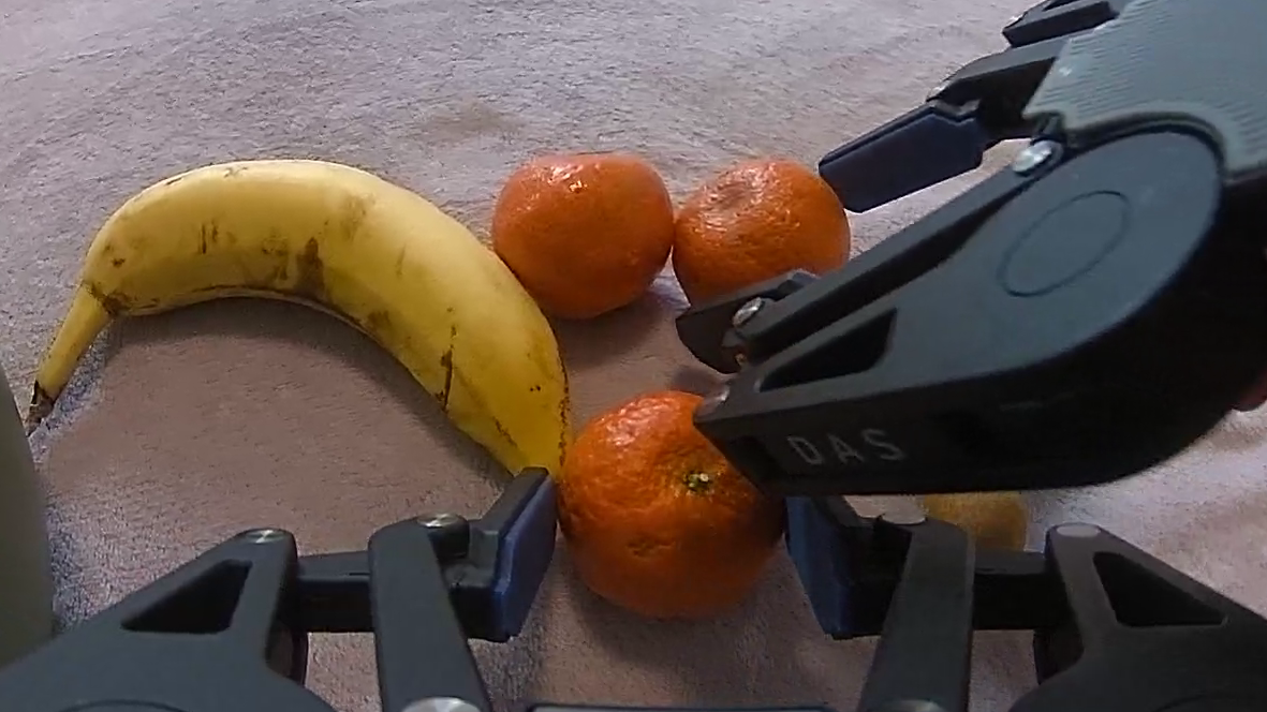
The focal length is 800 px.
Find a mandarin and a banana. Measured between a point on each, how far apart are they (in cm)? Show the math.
Mandarin: pixel (664, 531), depth ~ 14.0 cm
Banana: pixel (325, 236), depth ~ 18.5 cm
Offset in the image plane ~ 10.3 cm
Depth offset = 18.5 - 14.0 = 4.5 cm
Total distance = sqrt(offset in the image plane**2 + depth offset**2) = sqrt(10.3**2 + 4.5**2) = 11.2 cm
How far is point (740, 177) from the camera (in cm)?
20.4
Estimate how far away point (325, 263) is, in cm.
18.5
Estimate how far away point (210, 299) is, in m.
0.198
